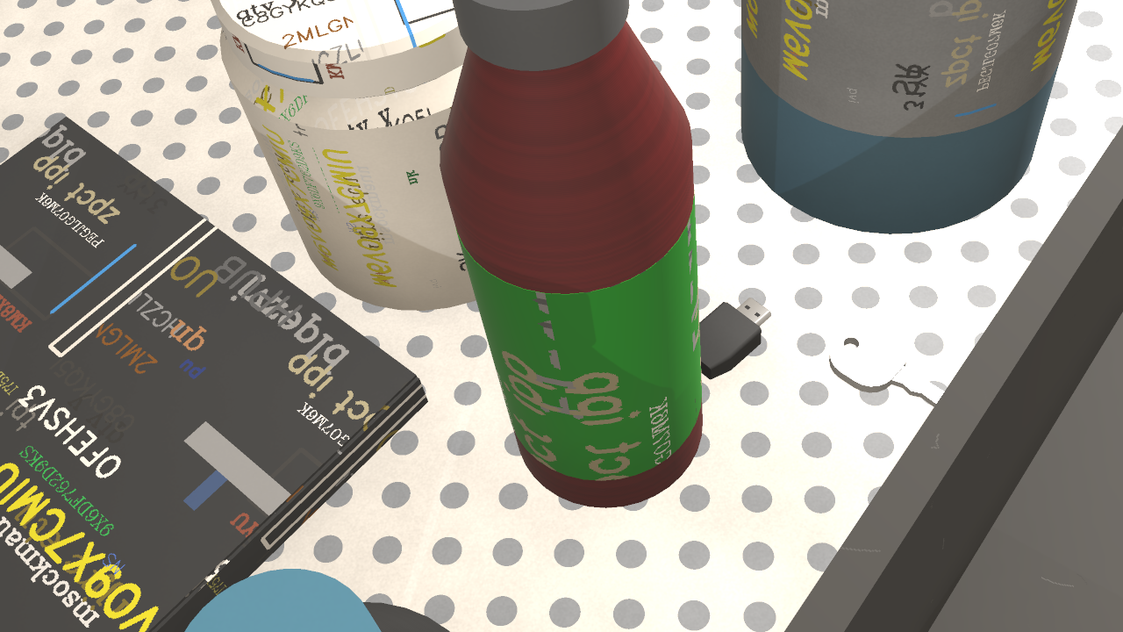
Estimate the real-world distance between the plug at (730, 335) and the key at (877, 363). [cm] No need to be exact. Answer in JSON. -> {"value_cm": 4}
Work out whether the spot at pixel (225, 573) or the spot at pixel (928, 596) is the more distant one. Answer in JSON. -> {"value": "spot at pixel (225, 573)"}
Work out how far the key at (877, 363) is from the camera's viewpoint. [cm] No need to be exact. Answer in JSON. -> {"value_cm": 33}
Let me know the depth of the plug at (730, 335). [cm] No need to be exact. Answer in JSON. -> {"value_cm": 33}
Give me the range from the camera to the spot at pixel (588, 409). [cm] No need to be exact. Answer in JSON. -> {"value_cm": 28}
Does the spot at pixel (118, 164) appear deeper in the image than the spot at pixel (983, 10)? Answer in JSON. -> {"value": true}
